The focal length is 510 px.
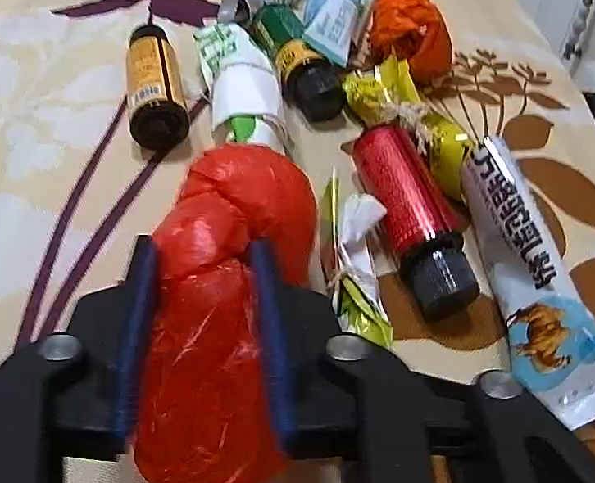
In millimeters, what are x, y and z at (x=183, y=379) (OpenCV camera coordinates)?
(-22, 29, 100)

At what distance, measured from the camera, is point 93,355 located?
3.20 inches

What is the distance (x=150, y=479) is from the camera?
0.096m

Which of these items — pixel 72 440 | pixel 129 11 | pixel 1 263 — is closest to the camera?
pixel 72 440

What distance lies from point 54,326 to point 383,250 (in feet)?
0.359

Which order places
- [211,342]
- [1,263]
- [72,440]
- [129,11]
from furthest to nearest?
[129,11], [1,263], [211,342], [72,440]

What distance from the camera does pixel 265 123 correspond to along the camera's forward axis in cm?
17.5

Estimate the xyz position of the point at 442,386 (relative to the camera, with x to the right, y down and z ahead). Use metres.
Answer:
(0.026, 0.027, 0.086)

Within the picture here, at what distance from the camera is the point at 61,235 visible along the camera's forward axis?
159 millimetres

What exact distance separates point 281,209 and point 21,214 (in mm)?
97

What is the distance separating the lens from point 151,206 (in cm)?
17.3

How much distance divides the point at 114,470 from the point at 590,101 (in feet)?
1.571

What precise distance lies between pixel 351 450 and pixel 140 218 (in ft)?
0.392

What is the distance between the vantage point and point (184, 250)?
116 mm

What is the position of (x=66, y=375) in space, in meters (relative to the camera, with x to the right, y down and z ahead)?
(-0.036, 0.023, 0.074)

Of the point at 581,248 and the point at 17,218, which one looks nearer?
the point at 17,218

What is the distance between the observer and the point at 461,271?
0.153m

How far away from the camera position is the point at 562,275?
138 millimetres

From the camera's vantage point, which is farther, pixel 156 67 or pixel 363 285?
pixel 156 67

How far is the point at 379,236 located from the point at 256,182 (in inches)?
2.44

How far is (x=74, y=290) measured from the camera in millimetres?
147

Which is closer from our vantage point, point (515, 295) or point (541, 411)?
point (541, 411)

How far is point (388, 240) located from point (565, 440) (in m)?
0.110
